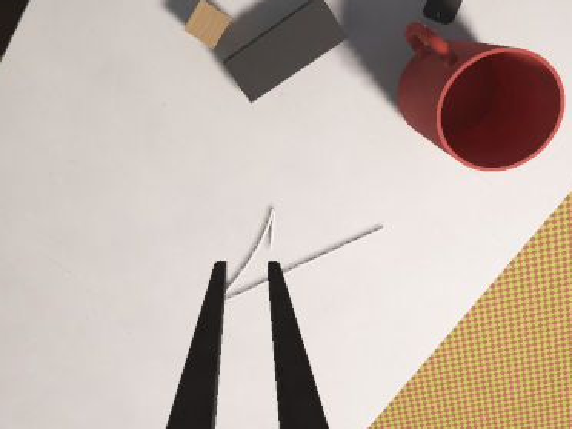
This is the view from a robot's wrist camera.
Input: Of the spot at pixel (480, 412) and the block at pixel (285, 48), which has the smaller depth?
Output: Comparing the spot at pixel (480, 412) and the block at pixel (285, 48), the smaller distance from the camera belongs to the block at pixel (285, 48).
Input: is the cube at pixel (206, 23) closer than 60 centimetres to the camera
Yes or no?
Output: Yes.
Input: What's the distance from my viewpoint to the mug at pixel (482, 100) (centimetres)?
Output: The mug at pixel (482, 100) appears at a camera distance of 48.0 centimetres.
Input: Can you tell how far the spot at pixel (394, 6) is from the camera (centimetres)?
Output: The camera sees the spot at pixel (394, 6) at a depth of 44.5 centimetres.
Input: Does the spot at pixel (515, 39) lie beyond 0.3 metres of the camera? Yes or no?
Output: Yes.
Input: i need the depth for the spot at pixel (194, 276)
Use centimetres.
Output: The distance between the lens and the spot at pixel (194, 276) is 53.2 centimetres.
